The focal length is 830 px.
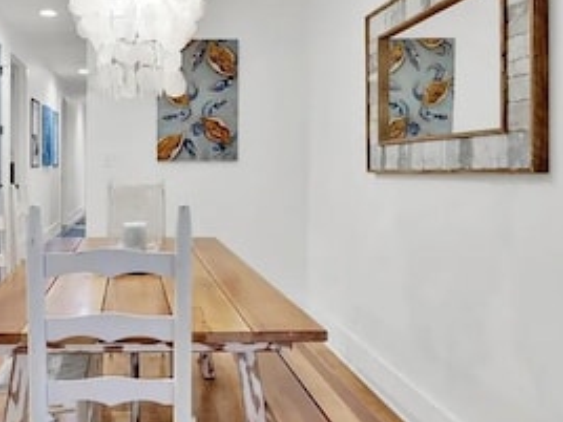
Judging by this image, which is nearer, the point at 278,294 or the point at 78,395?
the point at 78,395

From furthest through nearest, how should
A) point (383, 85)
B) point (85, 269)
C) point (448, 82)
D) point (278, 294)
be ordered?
point (383, 85) > point (448, 82) > point (278, 294) > point (85, 269)

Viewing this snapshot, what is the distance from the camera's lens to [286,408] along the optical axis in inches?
88.2

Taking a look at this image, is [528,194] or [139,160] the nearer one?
[528,194]

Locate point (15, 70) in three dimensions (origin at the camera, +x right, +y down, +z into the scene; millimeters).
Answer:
(-2738, -1459, 8347)

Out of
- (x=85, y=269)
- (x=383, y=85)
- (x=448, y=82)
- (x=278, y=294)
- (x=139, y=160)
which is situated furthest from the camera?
(x=139, y=160)

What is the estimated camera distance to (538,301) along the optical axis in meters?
2.60

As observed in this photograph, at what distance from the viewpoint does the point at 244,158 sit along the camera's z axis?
5.94m

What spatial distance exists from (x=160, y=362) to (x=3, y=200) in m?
1.57

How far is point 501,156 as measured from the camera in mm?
2829

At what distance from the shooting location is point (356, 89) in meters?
4.82

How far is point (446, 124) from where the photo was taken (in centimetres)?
339

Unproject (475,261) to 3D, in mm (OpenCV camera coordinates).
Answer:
(674, 181, 3100)

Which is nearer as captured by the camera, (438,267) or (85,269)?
(85,269)

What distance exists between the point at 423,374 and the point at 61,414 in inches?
60.3

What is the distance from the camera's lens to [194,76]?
19.1 ft

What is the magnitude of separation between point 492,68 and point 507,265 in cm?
66

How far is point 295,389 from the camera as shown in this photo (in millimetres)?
2427

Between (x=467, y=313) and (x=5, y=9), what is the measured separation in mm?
4904

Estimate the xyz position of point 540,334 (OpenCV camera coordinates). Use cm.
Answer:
(74, 36, 258)

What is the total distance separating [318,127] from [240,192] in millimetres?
727

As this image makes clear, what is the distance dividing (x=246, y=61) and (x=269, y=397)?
153 inches

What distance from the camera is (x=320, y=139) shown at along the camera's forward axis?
222 inches
